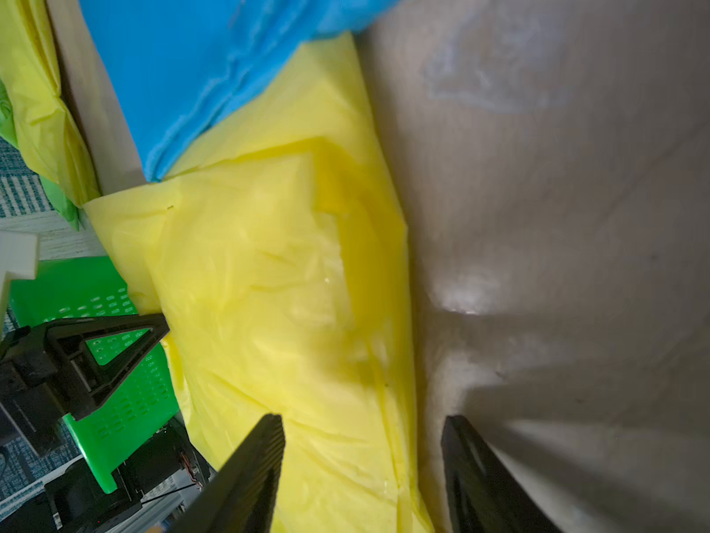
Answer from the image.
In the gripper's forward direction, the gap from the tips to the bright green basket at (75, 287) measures 198 mm.
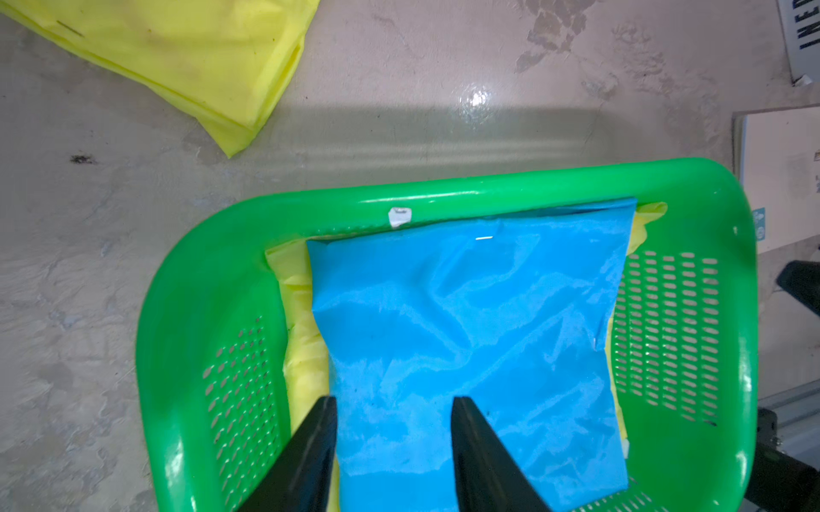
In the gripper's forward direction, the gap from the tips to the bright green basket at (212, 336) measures 40 mm.
